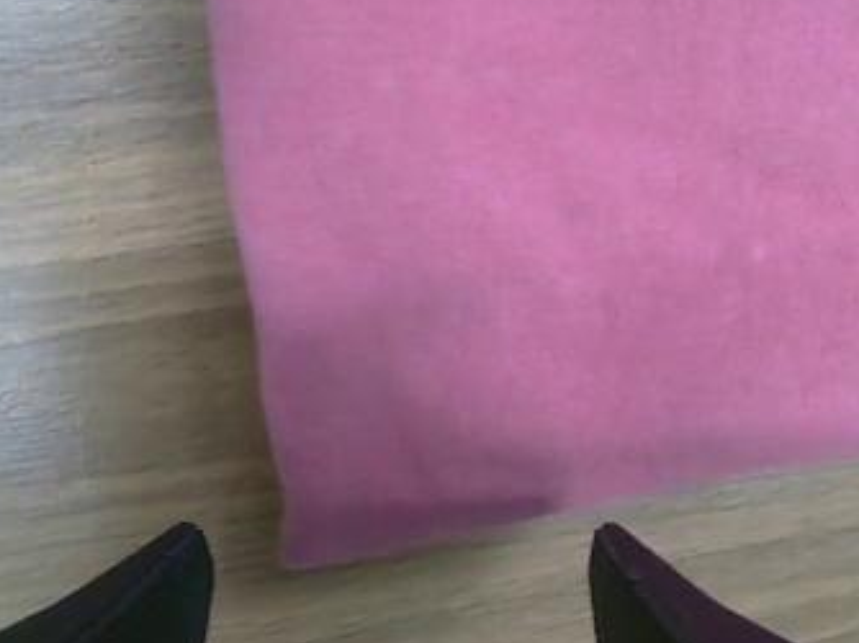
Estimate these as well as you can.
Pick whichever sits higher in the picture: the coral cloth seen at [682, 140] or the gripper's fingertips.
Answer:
the coral cloth seen at [682, 140]
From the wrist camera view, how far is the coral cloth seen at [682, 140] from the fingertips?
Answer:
7.4 centimetres
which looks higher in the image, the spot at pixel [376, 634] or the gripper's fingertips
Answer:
the gripper's fingertips
